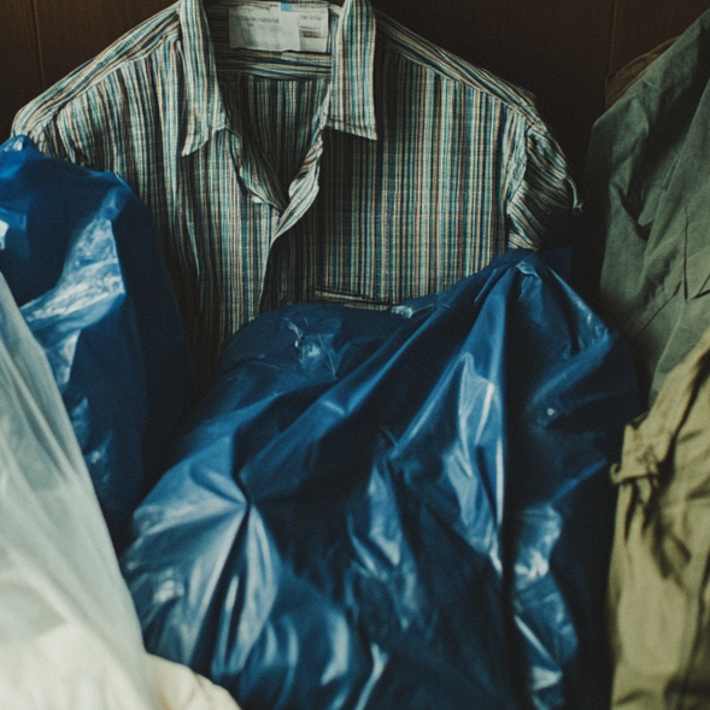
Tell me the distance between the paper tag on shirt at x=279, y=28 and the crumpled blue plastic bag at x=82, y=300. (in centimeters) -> 32.6
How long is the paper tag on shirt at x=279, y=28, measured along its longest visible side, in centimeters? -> 9.2
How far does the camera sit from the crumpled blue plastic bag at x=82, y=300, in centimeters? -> 89.1
